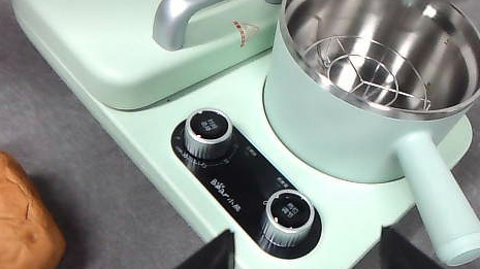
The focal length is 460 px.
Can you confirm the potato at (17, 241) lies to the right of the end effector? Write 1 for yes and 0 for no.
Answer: 0
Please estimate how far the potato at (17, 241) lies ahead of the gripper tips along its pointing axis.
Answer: Approx. 14.0 centimetres.
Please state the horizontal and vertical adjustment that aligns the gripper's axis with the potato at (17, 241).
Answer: Left by 17.8 centimetres / down by 9.4 centimetres.
